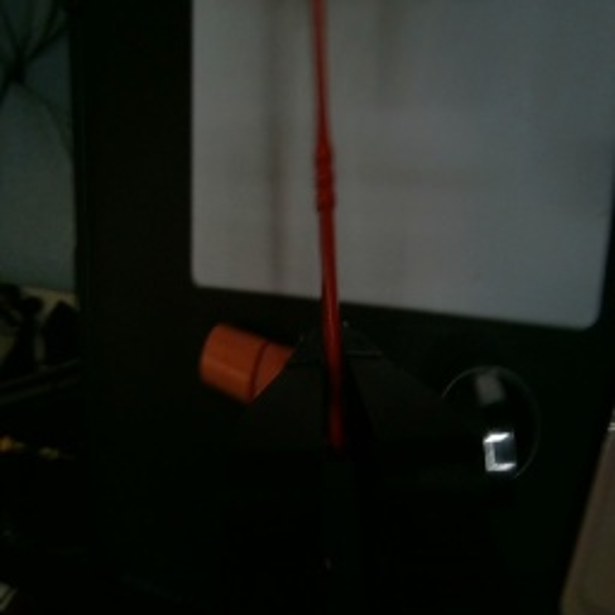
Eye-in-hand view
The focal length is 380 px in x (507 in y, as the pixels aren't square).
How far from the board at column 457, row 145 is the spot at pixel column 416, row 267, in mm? 60 millimetres.
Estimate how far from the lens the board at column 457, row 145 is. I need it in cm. 22.7 centimetres.
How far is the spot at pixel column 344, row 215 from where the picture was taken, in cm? 24.7 centimetres.
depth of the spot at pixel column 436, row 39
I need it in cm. 22.4 centimetres.
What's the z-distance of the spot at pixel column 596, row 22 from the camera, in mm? 206 millimetres.
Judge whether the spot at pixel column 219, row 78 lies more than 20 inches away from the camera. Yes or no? No.
